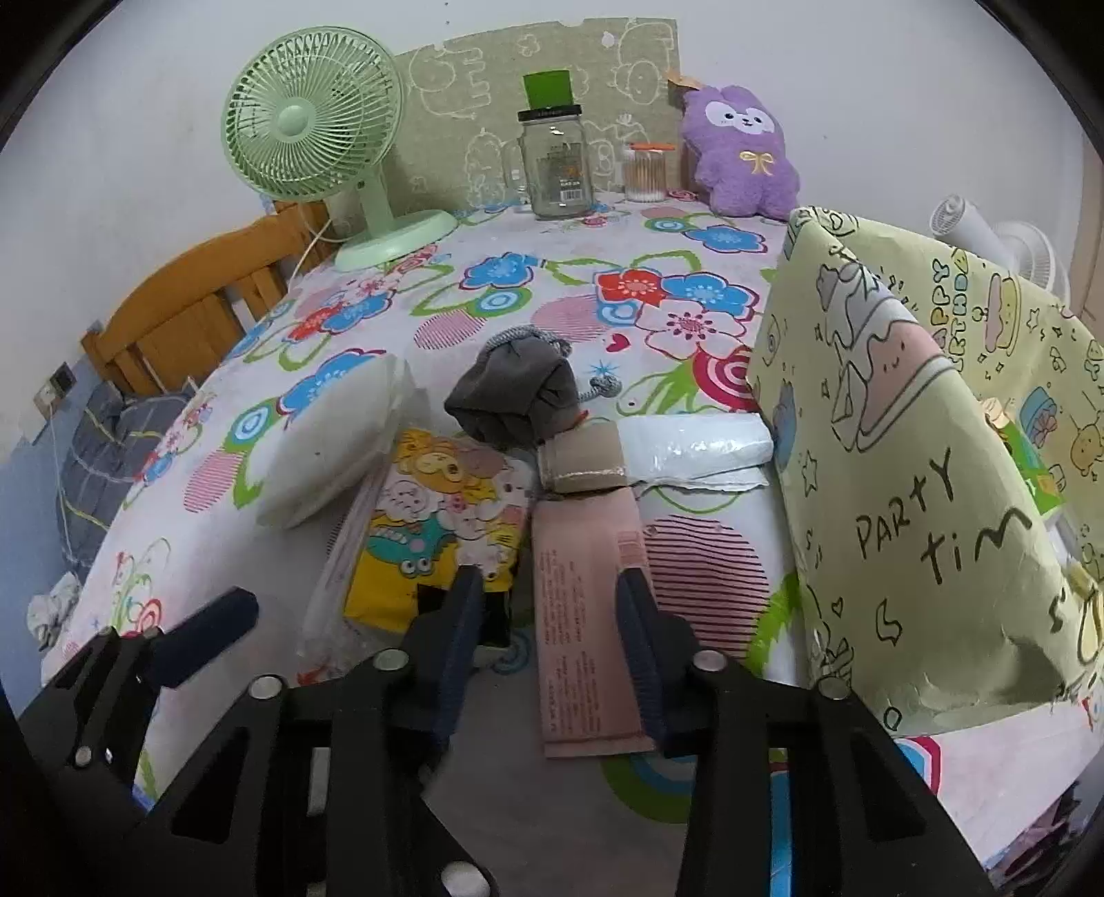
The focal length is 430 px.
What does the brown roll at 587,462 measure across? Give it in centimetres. Approx. 3.3cm.
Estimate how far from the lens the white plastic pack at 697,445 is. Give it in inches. Approx. 6.2in.
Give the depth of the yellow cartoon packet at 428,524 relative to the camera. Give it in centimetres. Approx. 12.8cm.
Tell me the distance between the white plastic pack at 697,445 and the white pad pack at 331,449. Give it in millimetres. Approx. 149mm.
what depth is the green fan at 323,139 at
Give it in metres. Approx. 0.281m.
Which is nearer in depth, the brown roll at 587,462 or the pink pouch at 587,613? The pink pouch.
